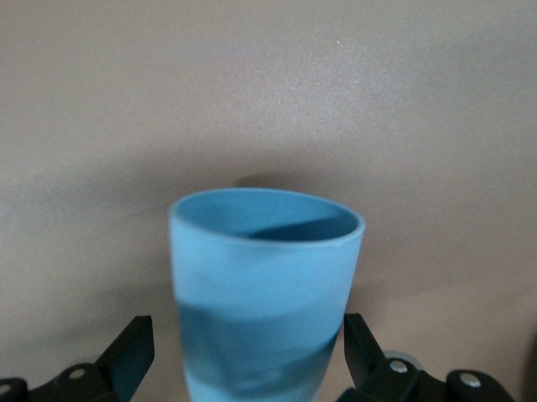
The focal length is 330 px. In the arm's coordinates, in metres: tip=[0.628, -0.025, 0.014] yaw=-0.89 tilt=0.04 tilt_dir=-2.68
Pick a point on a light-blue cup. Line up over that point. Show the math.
Light-blue cup: pixel (263, 257)
Going straight down, the gripper lands at: (249, 320)
Offset right in the image ≈ 0.010 m
Offset up in the image ≈ 0.051 m
Image right, in the arm's axes = (cos(yaw), sin(yaw)) = (cos(-0.89), sin(-0.89)) = (0.629, -0.777)
Image up, in the arm's axes = (-sin(yaw), cos(yaw)) = (0.777, 0.629)
Move = offset right * image right + offset up * image up = 0.010 * (0.629, -0.777) + 0.051 * (0.777, 0.629) = (0.046, 0.024) m
New position = tip + move = (0.628, -0.025) + (0.046, 0.024) = (0.674, -0.001) m
Distance to move = sqrt(0.046^2 + 0.024^2) = 0.052 m
Lined up before the move (within 0.02 m)? 0.052 >= 0.02, so no
